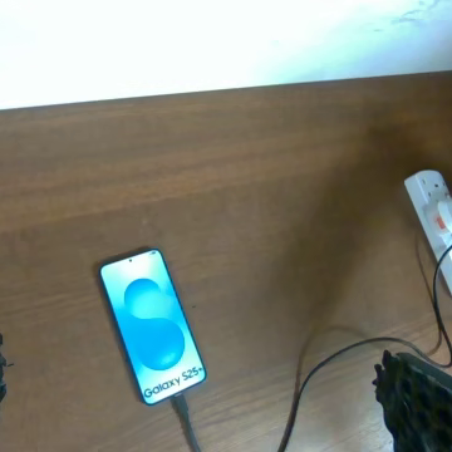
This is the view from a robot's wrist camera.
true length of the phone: 15.7 centimetres
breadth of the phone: 7.2 centimetres
